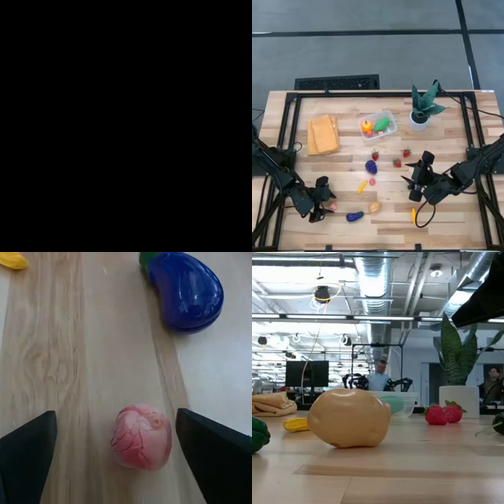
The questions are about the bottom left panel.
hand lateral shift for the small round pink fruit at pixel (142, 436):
11 mm to the right
